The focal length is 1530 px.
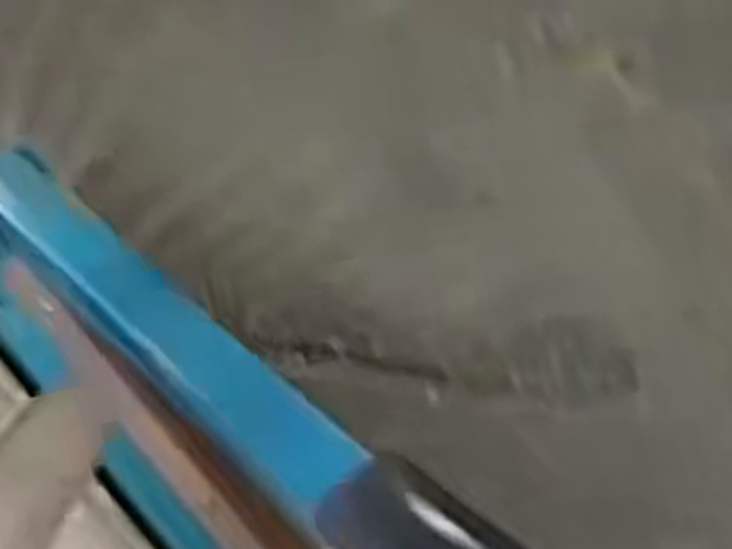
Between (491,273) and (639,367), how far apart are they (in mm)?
86

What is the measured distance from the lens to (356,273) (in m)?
0.78

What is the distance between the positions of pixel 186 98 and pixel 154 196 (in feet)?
0.19

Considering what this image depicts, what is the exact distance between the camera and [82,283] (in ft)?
1.98

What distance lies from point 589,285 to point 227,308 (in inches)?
7.20

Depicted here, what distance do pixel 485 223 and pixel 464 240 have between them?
0.02m

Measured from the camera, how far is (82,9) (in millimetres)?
833

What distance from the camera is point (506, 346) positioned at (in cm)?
77.4

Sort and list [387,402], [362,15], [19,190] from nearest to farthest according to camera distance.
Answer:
1. [19,190]
2. [387,402]
3. [362,15]

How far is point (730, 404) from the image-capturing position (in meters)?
0.76

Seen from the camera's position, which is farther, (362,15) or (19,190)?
(362,15)

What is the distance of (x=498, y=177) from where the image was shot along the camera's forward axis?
81.3cm

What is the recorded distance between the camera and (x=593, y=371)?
2.520 ft

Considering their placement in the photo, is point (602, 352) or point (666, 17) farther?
point (666, 17)

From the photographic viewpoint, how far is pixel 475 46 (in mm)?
852

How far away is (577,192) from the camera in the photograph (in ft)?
2.68

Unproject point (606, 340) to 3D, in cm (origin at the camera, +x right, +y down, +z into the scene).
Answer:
(11.8, 3.3, 77.7)

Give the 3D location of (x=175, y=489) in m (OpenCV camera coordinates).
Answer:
(-0.082, 0.094, 0.656)

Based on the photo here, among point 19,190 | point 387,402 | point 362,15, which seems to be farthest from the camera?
point 362,15

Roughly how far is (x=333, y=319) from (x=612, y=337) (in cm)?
13.8

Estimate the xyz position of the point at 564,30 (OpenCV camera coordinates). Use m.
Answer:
(0.107, -0.133, 0.865)

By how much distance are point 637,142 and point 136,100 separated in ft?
0.87
